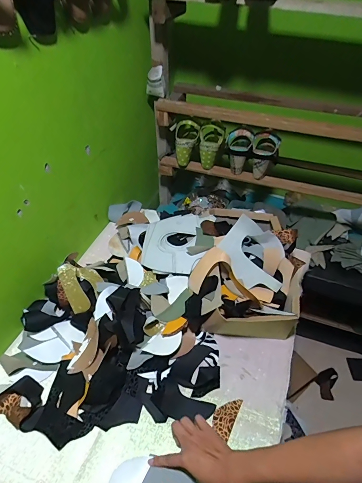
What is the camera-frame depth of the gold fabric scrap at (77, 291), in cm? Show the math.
Opposite edges: (75, 266), (75, 314)
Real size across the line of sight ≈ 11.2 cm
Size in the image = 314 − 266 = 48 px
Focal length ≈ 310 px
Distance from the camera = focal length × real size / size in the image = 310 × 11.2 / 48 = 72.3 cm
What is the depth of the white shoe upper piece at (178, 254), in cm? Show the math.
Opposite edges: (141, 253), (203, 253)
Real size across the line of sight ≈ 16.7 cm
Size in the image = 203 − 141 = 62 px
Distance from the camera = focal length × real size / size in the image = 310 × 16.7 / 62 = 83.5 cm
